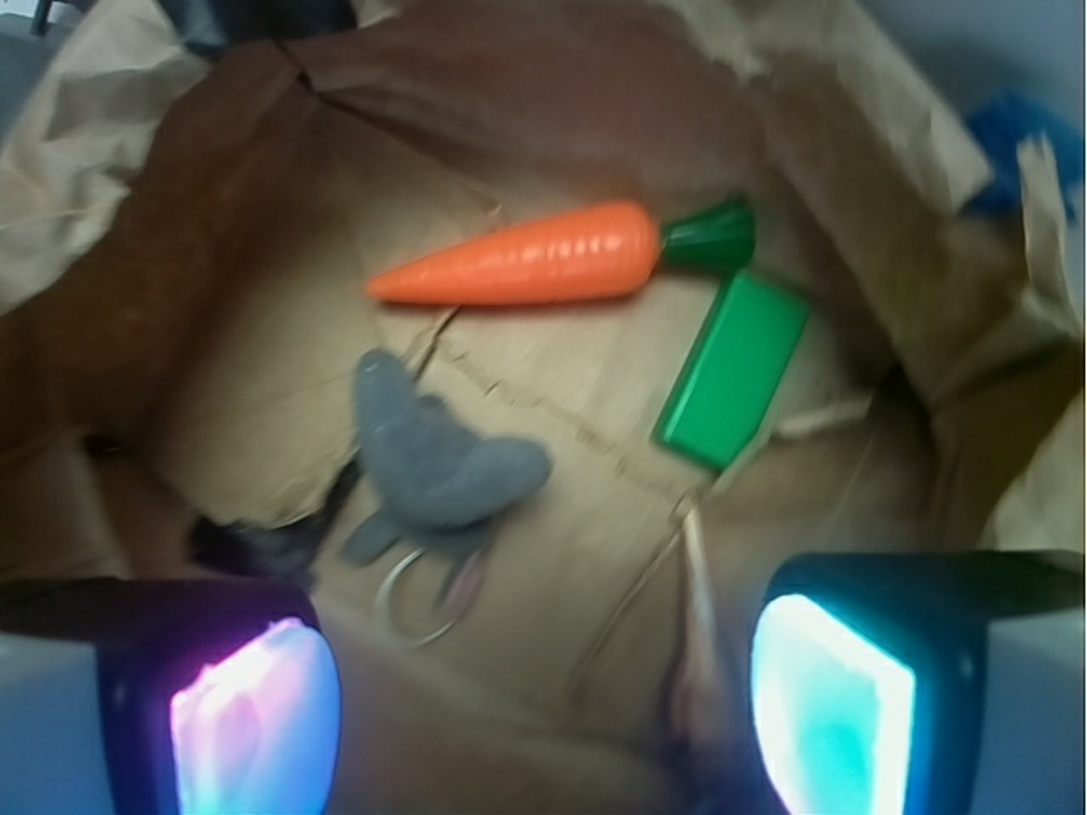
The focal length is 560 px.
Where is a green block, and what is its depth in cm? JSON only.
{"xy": [734, 372], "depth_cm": 18.5}
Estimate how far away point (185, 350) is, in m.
0.206
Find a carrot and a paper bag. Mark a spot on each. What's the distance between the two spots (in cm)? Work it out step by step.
Carrot: at (518, 262), depth ~ 18.2 cm
Paper bag: at (155, 102), depth ~ 11.4 cm
Difference across the image ~ 8.1 cm
Depth difference = 18.2 - 11.4 = 6.8 cm
Distance = sqrt(difference across the image**2 + depth difference**2) = sqrt(8.1**2 + 6.8**2) = 10.6 cm
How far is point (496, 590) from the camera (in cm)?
19.9
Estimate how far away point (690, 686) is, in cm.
17.3
